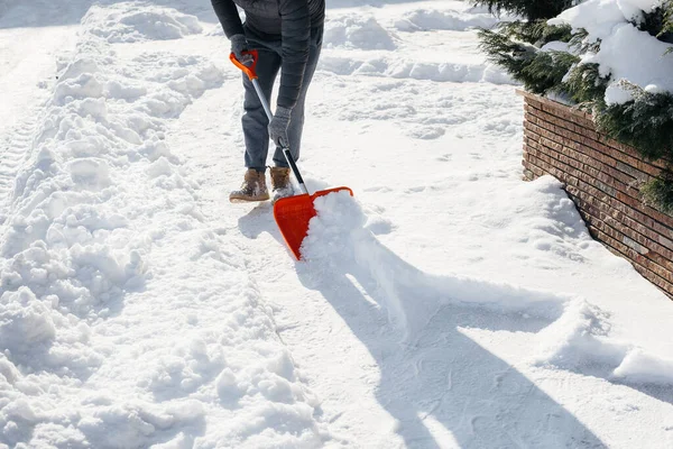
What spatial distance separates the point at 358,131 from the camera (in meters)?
5.72

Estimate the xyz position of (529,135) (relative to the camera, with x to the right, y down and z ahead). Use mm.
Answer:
(1107, -510, 4387)

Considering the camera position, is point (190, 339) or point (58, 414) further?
point (190, 339)

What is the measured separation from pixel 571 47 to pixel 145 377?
96.7 inches

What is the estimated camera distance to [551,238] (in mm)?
3658

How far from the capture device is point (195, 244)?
371 cm

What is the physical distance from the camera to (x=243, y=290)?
10.8ft

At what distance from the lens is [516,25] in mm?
4371

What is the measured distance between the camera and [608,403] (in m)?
2.53

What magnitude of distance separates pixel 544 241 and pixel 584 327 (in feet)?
2.73

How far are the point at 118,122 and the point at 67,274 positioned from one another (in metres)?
2.42

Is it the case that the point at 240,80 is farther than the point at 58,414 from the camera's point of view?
Yes

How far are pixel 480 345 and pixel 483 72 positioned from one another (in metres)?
4.69

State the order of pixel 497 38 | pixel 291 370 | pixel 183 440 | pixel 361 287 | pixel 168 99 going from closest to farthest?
pixel 183 440 → pixel 291 370 → pixel 361 287 → pixel 497 38 → pixel 168 99

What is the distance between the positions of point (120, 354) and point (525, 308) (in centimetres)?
159

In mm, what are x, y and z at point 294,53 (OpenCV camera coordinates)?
(-212, -860, 3857)

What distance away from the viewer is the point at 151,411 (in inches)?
93.7

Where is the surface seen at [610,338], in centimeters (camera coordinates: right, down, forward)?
(100, 42, 281)

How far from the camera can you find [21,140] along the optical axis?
6.05 m

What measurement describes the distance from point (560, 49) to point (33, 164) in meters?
3.07

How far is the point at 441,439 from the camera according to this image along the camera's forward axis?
8.02 feet

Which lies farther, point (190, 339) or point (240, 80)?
point (240, 80)

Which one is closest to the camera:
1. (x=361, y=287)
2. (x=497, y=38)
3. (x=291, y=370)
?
(x=291, y=370)
